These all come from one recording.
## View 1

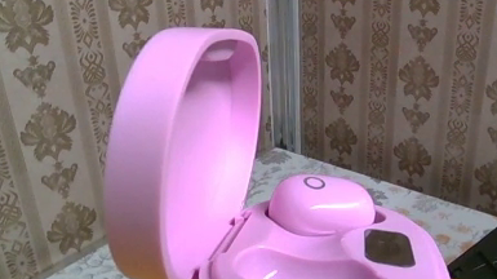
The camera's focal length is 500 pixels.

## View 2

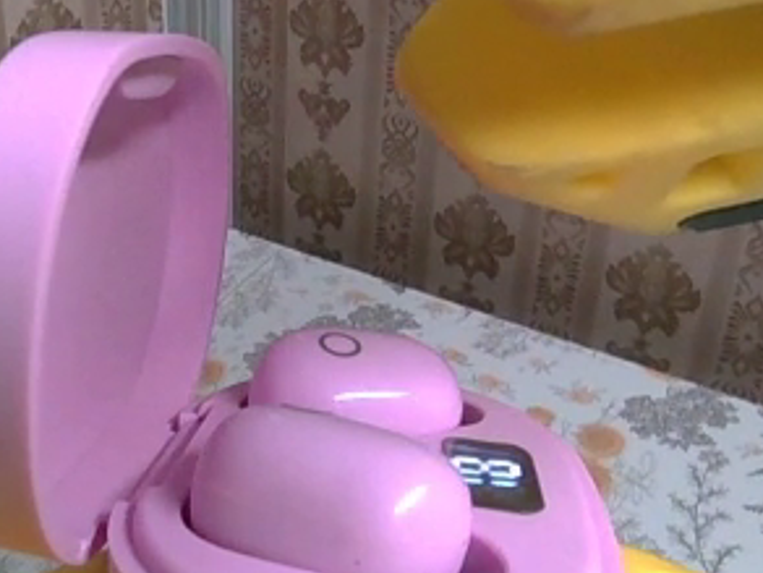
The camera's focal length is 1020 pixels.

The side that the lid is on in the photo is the left.
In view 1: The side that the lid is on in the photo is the left.
